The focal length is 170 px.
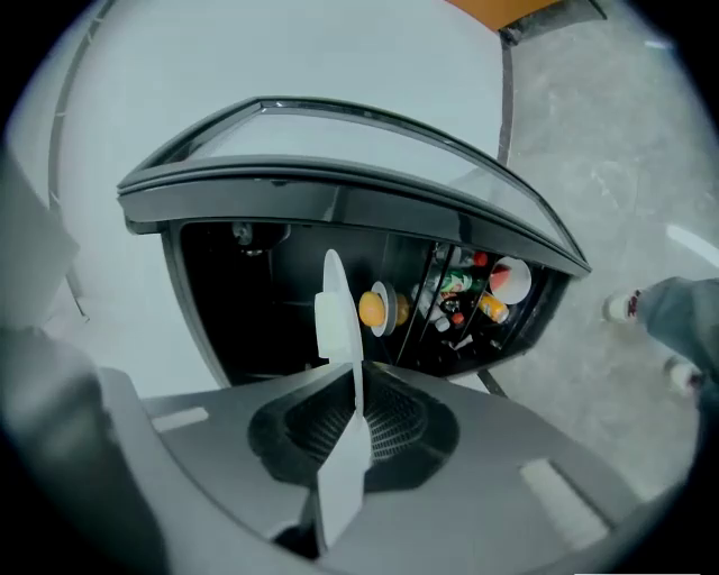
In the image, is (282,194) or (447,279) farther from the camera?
(447,279)

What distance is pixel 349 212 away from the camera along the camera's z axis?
0.414ft

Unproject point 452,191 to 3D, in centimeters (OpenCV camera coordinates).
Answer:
(7.7, -7.8, 12.2)

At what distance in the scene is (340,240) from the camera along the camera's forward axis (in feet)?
1.588

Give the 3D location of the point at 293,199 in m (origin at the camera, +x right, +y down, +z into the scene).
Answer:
(-0.049, -0.062, 0.111)

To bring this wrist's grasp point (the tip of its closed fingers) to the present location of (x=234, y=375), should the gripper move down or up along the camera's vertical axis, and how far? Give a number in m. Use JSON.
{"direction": "down", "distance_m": 0.126}

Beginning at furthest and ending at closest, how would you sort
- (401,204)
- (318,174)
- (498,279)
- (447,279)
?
1. (498,279)
2. (447,279)
3. (401,204)
4. (318,174)

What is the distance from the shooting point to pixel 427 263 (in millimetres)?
270

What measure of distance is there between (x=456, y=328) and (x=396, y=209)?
0.463 meters

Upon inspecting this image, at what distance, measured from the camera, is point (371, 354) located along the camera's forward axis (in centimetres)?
44.6

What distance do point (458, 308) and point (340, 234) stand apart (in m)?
0.384

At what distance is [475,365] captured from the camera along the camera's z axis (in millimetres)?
417

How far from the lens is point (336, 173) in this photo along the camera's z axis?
0.101m

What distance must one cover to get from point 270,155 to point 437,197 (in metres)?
0.126

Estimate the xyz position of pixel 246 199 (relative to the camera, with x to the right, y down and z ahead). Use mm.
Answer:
(-84, -63, 104)

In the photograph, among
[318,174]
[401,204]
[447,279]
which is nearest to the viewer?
[318,174]

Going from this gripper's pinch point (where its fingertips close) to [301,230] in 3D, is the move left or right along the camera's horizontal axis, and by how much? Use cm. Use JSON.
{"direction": "left", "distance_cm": 15.9}

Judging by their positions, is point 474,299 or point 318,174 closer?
point 318,174

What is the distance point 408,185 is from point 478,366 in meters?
0.536

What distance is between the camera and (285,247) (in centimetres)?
46.5

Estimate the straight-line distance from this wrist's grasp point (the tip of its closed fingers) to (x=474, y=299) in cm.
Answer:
43.6

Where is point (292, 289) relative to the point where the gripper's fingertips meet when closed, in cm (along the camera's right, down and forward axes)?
(-21.3, -3.9, 42.0)

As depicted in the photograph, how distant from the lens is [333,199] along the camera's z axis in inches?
4.53

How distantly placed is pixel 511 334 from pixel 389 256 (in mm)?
500

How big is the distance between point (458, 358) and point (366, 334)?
0.940 ft

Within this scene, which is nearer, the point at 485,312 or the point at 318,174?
the point at 318,174

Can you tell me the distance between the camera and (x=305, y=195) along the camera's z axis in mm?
110
